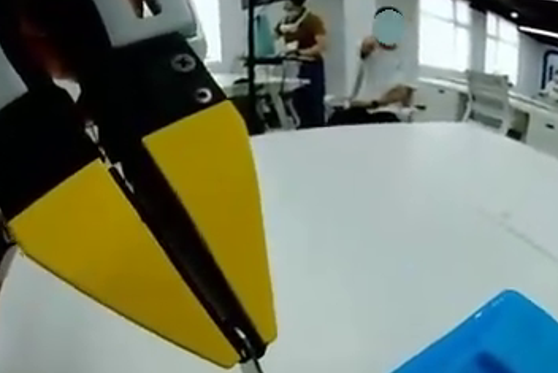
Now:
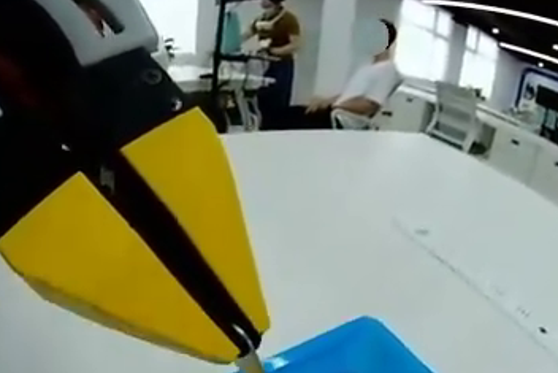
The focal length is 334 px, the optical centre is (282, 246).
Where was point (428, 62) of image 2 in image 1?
[452, 52]
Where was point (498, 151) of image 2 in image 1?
[534, 136]
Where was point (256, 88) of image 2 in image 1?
[291, 90]
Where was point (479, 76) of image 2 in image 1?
[503, 63]
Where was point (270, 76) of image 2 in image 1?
[304, 78]
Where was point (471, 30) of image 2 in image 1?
[490, 17]
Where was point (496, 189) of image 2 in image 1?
[550, 172]
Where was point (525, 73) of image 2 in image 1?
[547, 56]
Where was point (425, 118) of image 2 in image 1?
[459, 108]
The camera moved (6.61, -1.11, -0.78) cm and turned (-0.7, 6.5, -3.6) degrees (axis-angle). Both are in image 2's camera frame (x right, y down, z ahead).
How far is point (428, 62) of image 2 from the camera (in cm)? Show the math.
Match in image 1: (452, 52)
Lens distortion: too large to triangulate
Estimated depth ≈ 434.3 cm
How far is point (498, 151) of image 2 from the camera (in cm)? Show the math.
Match in image 1: (534, 136)
Lens distortion: too large to triangulate
Estimated depth ≈ 208.5 cm
